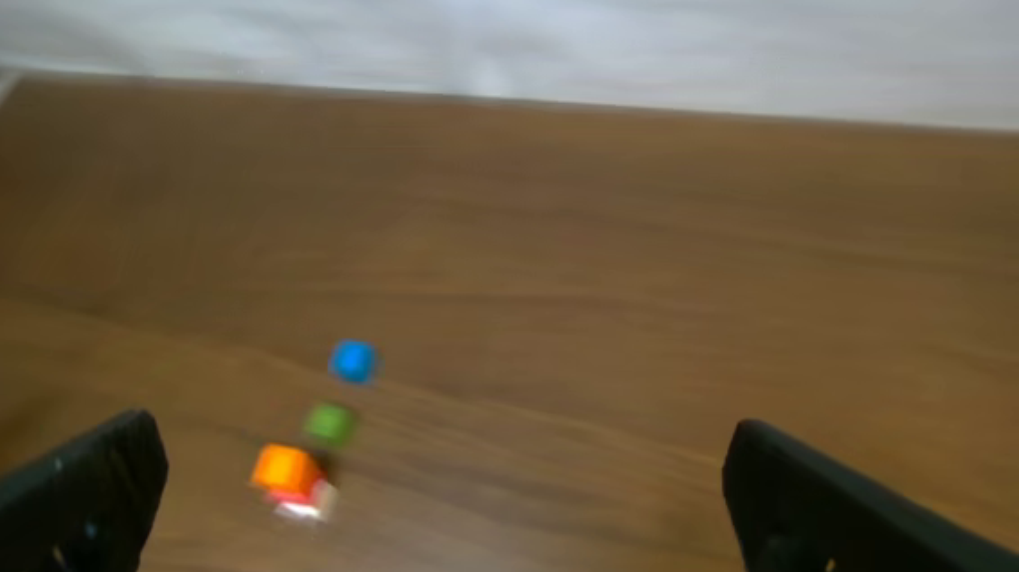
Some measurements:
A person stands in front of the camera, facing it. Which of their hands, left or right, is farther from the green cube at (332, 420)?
left
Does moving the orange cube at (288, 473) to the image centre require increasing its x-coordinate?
yes
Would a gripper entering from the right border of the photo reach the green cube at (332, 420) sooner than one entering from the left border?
no
